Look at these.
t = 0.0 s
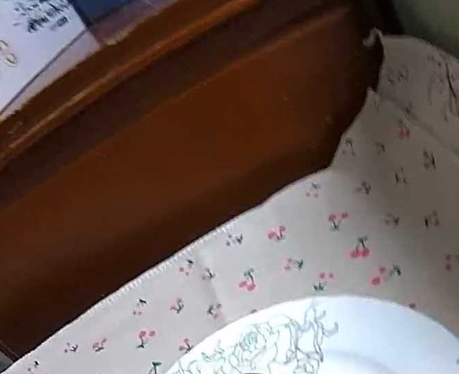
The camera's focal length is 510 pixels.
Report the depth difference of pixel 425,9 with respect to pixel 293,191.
Estimated -0.092m.
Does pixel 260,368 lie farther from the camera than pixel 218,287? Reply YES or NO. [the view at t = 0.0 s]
NO
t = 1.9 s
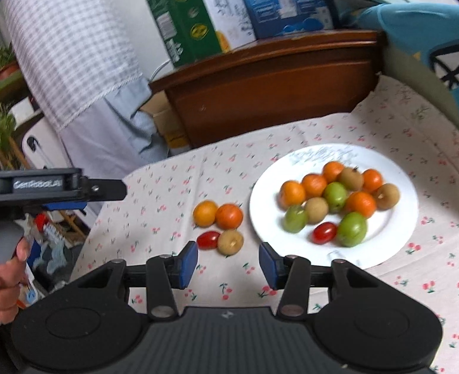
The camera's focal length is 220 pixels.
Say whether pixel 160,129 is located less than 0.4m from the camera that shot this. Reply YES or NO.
NO
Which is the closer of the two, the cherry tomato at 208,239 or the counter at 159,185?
The cherry tomato is nearer the lens.
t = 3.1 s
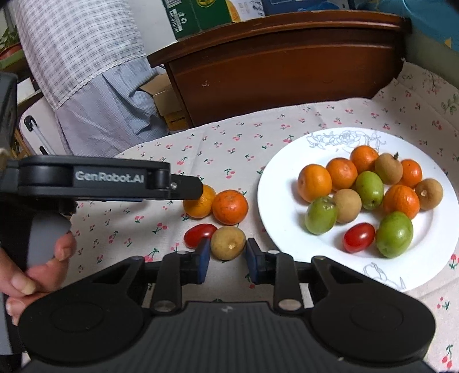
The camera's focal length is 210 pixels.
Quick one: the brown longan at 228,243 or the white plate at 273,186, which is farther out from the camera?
That's the white plate.
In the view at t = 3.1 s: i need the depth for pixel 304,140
The depth is 0.237m.
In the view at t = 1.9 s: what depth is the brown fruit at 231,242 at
Approximately 0.227m.
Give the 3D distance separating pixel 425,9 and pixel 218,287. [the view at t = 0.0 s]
~0.225m
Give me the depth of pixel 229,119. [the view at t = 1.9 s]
0.464m from the camera.
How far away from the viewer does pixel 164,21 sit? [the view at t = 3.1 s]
Pixel 164,21 sits about 0.610m away.
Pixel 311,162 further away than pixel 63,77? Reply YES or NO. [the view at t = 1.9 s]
NO
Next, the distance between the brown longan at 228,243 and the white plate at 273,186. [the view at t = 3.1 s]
About 0.080m, straight-line.
